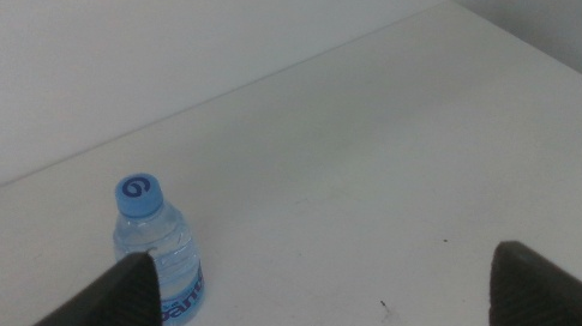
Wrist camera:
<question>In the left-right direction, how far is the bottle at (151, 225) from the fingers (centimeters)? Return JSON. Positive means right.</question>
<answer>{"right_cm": -12}</answer>
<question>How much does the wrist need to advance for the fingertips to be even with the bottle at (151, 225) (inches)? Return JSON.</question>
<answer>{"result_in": 10}</answer>
